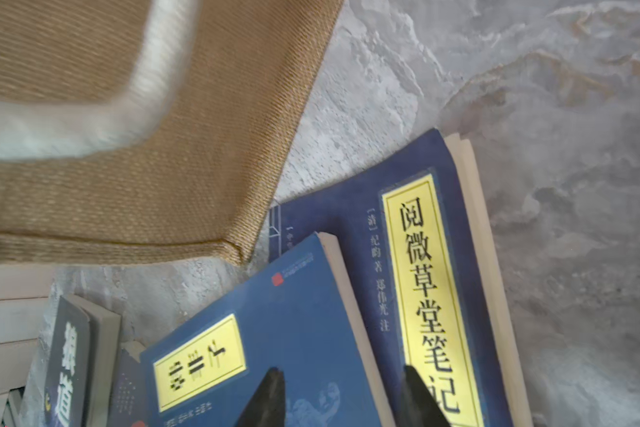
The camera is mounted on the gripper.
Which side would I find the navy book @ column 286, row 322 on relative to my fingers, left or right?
left
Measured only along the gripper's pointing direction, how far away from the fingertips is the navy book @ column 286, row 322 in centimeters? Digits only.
6.2
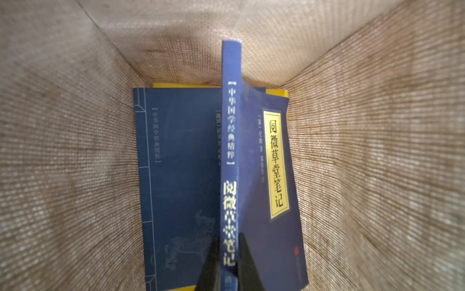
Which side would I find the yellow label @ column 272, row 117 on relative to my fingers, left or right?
right
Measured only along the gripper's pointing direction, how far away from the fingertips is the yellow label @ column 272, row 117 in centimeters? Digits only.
7.5
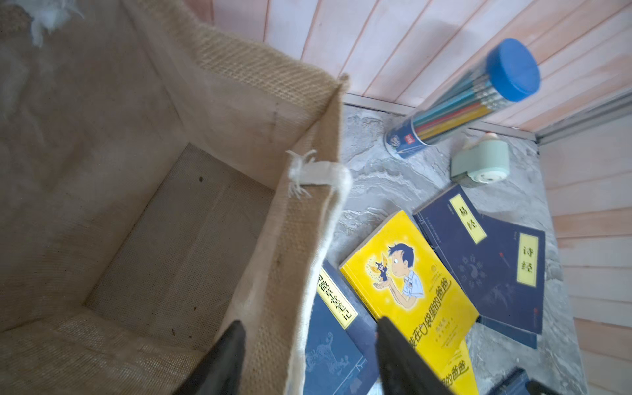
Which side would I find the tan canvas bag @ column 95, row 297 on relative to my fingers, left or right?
left
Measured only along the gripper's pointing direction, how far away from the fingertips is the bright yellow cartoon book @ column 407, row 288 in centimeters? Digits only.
19.6
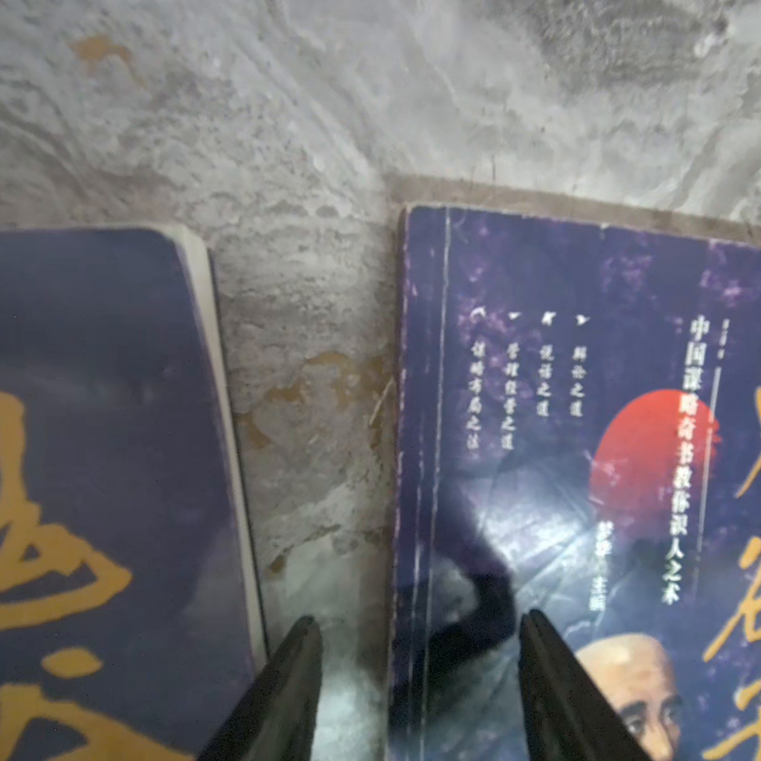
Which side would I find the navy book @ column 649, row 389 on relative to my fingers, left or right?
right
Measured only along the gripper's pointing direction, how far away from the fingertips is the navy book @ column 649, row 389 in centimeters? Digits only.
2.9
